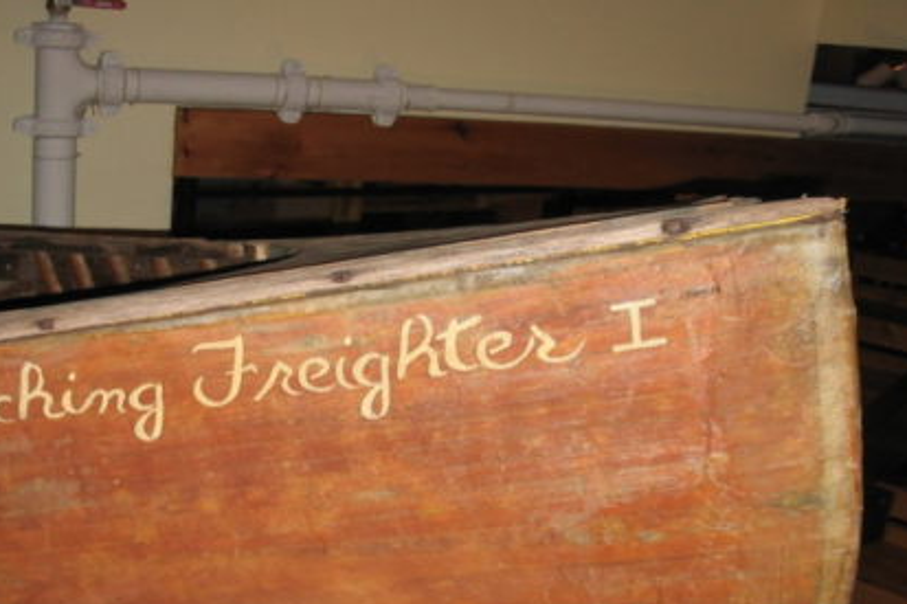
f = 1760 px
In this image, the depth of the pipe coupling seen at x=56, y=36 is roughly 3.04 meters.
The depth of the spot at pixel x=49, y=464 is 2.18 meters.
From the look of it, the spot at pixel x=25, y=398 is 2.15 meters from the camera.
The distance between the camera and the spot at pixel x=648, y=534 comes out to 2.12 meters.
